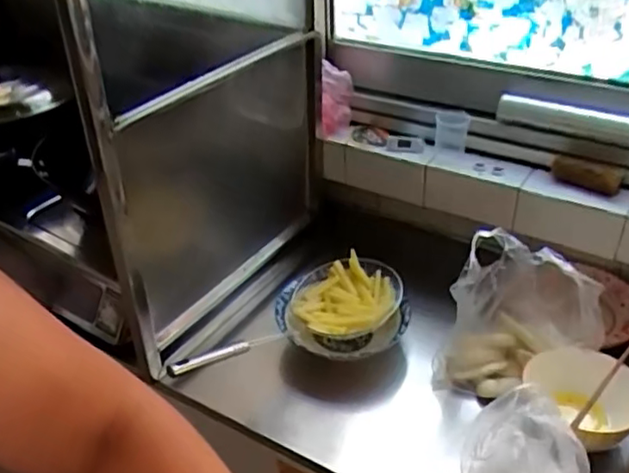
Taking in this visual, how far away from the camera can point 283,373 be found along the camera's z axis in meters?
0.93

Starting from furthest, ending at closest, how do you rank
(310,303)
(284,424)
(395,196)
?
(395,196) → (310,303) → (284,424)

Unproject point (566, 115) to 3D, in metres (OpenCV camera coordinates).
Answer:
(0.408, -0.196, 1.014)

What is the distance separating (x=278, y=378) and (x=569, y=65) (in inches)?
27.07

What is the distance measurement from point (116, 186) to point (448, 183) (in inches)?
21.50

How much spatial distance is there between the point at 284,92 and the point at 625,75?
0.55m

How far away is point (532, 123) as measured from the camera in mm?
1026

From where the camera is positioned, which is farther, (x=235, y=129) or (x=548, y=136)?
(x=235, y=129)

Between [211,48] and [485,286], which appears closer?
[485,286]

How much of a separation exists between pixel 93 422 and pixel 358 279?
2.209ft

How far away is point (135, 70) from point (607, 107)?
899 millimetres

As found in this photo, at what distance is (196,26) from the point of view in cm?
123.6

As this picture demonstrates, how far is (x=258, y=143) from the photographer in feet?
3.88

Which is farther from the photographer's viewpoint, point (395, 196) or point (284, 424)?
point (395, 196)

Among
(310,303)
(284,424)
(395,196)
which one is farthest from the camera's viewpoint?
(395,196)

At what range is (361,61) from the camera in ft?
4.07

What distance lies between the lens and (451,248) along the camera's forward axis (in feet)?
3.99

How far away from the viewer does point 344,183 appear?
117.3 centimetres

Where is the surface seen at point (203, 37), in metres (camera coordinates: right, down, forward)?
(-0.213, -0.382, 1.205)

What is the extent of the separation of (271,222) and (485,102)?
0.47m

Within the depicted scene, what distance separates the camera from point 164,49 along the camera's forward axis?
4.144ft

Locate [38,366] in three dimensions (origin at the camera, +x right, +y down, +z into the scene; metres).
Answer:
(-0.150, 0.070, 0.341)

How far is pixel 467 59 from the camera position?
3.699 feet
